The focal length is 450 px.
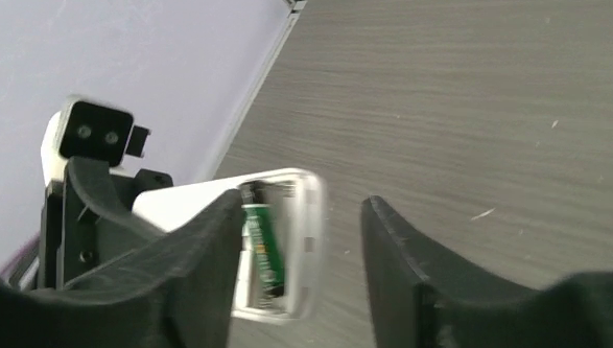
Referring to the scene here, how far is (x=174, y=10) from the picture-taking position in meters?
0.71

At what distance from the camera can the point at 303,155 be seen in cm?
65.0

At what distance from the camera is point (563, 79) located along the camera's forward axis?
1.600 feet

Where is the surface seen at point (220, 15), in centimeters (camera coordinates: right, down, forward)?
(-15.0, -27.8, 78.0)

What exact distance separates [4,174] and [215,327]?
605 mm

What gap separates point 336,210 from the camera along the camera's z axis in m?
0.57

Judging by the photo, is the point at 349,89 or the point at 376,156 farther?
the point at 349,89

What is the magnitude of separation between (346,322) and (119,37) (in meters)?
0.51

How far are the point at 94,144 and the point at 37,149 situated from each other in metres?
0.38

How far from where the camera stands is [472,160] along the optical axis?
0.51m

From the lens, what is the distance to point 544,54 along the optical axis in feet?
1.69

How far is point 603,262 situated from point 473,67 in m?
0.27

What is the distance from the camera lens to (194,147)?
0.80m

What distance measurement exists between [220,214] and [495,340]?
0.08 meters

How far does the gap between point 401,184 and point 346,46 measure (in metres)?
0.28

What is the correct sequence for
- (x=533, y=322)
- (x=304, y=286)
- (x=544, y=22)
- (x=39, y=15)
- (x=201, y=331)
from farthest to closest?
(x=39, y=15) → (x=544, y=22) → (x=304, y=286) → (x=201, y=331) → (x=533, y=322)

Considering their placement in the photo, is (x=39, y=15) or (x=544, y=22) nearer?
(x=544, y=22)

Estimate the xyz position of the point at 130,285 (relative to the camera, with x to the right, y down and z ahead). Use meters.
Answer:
(-0.029, 0.018, 0.075)

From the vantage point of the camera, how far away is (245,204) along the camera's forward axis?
16.5cm

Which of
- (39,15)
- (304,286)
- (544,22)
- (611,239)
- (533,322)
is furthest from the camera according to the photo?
(39,15)

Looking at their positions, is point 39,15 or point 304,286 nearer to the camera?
point 304,286

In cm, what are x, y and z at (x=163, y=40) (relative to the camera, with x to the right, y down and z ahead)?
(-22.8, -21.3, 71.1)

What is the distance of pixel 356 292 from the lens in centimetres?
51.1
